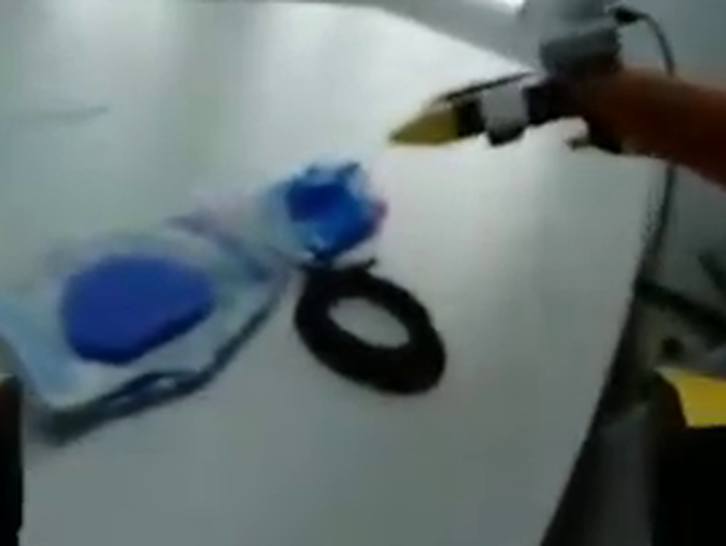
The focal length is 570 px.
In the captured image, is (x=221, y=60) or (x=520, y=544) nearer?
(x=520, y=544)

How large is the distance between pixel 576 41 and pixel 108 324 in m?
0.362

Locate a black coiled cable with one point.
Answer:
(372,326)

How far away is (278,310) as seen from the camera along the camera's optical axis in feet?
1.315

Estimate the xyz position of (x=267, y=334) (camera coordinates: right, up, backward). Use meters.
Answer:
(-0.063, -0.042, -0.378)

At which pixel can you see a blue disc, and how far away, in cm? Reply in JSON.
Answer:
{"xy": [125, 310], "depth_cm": 33.2}

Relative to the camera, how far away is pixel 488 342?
441 millimetres

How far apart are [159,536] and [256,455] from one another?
7.4 centimetres

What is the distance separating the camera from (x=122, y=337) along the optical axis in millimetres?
313

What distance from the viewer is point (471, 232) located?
59.9cm

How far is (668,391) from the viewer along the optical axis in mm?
101

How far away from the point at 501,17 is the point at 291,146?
202.4 cm

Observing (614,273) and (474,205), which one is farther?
(474,205)

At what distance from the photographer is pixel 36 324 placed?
29.6cm

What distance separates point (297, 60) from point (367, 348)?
78.0 centimetres

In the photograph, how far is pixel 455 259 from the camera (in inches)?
21.34

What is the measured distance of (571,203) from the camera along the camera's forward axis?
77.3 cm

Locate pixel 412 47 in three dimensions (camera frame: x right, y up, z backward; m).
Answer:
(0.144, 0.624, -1.500)
